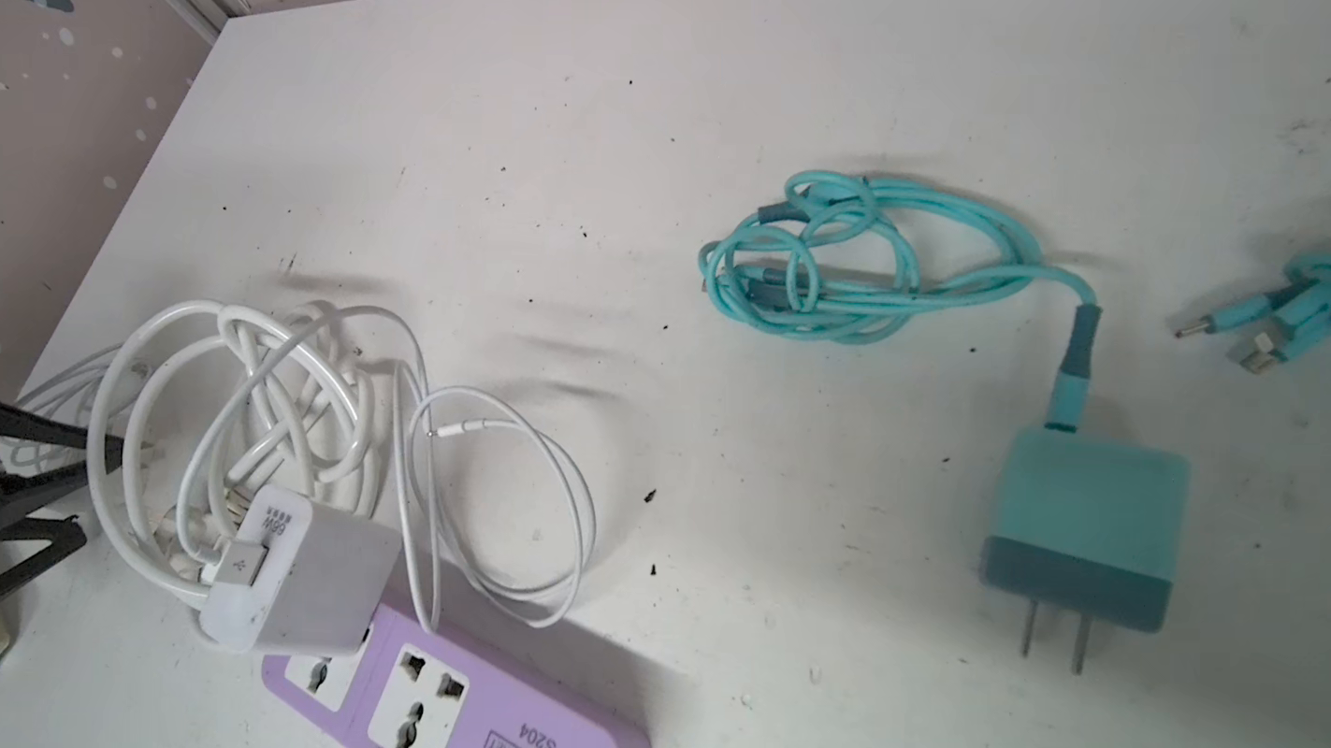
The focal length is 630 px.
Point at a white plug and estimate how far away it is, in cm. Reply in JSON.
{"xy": [305, 566], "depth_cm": 21.2}
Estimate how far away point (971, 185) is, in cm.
24.7
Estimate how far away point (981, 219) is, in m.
0.232
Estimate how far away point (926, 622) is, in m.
0.204
